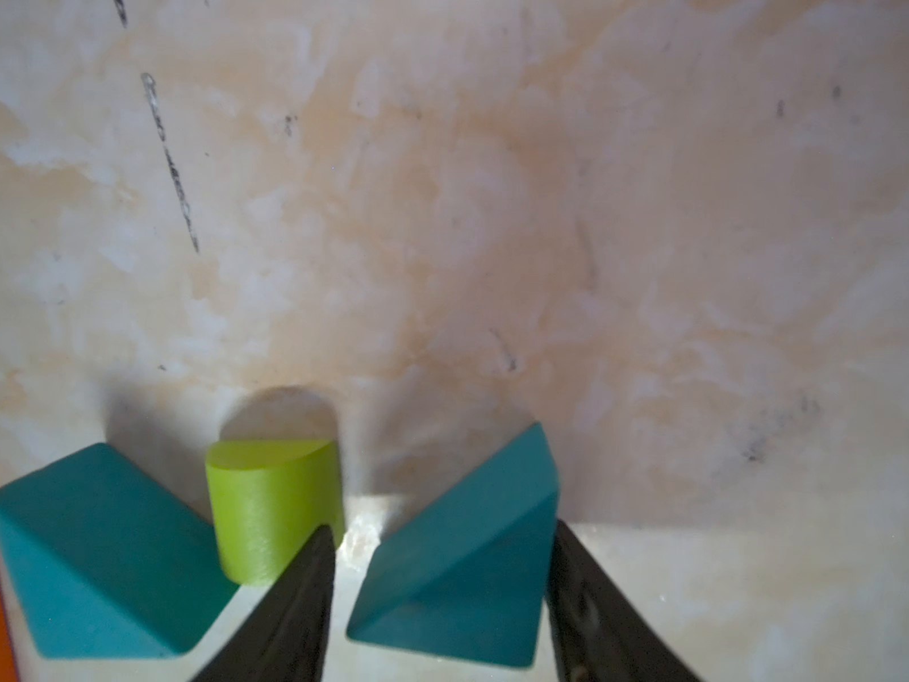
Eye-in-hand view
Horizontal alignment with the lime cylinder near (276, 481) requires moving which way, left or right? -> Left.
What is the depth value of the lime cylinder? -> 3.7 inches.
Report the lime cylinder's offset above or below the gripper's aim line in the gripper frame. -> Up: 0.7 inches.
